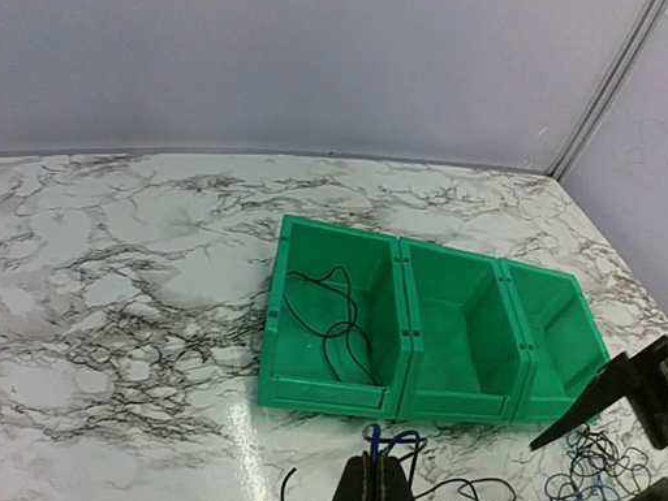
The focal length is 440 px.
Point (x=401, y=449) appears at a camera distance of 37 cm.
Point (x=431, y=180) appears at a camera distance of 71 cm.
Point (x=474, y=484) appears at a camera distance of 35 cm.
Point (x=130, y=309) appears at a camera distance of 40 cm.
